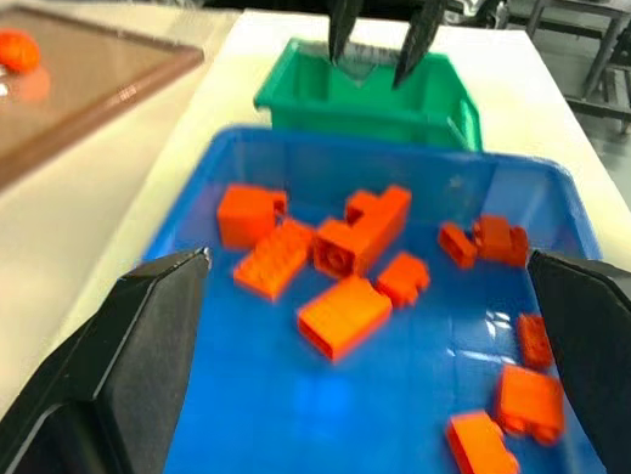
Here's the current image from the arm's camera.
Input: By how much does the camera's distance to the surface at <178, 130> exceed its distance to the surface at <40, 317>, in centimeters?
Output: 15.5 centimetres.
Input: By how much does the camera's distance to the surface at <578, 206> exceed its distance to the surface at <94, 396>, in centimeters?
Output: 21.0 centimetres.
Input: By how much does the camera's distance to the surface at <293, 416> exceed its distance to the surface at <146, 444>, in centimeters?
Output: 15.5 centimetres.
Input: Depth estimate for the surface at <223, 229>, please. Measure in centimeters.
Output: 29.4 centimetres.
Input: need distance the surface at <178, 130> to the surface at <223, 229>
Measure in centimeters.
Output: 16.8 centimetres.
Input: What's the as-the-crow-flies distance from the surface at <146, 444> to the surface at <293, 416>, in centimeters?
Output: 16.5 centimetres.
